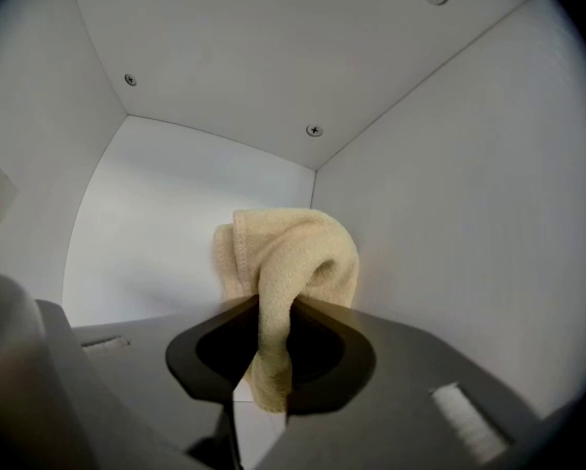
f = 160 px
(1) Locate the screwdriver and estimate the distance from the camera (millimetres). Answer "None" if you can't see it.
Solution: None
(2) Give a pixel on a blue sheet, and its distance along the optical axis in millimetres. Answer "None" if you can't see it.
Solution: None
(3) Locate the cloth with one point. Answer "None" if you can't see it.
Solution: column 295, row 260
